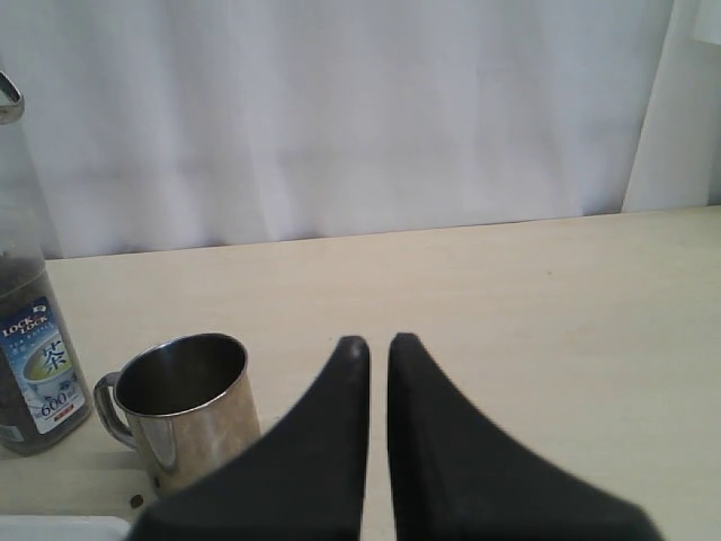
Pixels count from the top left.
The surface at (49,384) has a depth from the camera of 40.2 centimeters.
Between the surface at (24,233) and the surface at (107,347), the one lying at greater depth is the surface at (107,347).
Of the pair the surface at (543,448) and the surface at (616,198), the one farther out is the surface at (616,198).
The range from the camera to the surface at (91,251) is 74.0 centimeters.
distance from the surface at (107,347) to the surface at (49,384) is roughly 13.2 centimeters
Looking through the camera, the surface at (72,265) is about 71.6 centimeters away.
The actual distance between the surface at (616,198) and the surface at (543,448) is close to 43.4 centimeters.
